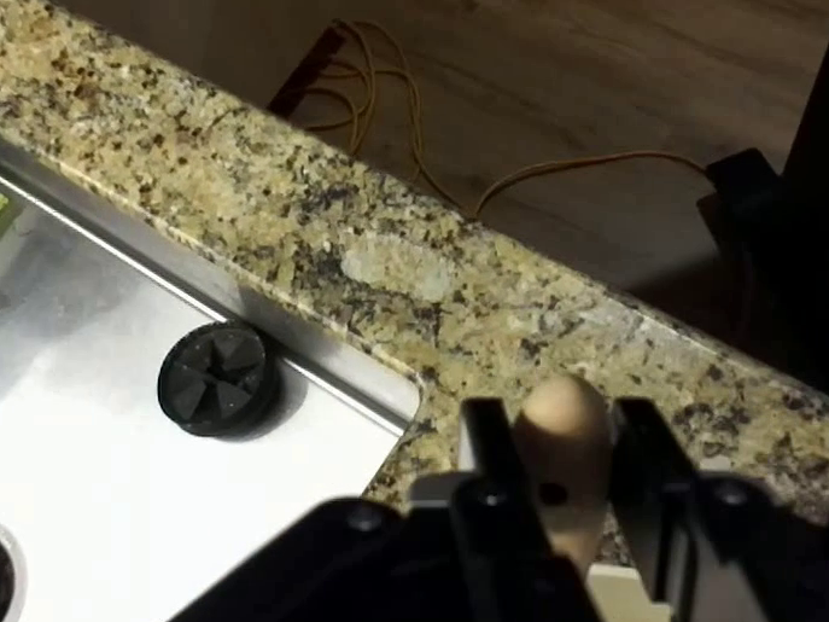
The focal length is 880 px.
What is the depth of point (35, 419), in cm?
66.4
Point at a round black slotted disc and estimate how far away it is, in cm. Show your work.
Position in the image: (221, 368)
Endpoints: (158, 378), (278, 378)
Apparent size = 278 - 158 = 120 px
Actual size: about 8.5 cm
Depth = focal length * actual size / apparent size = 880 * 8.5 / 120 = 62.3 cm
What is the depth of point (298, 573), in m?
0.11
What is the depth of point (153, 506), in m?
0.62
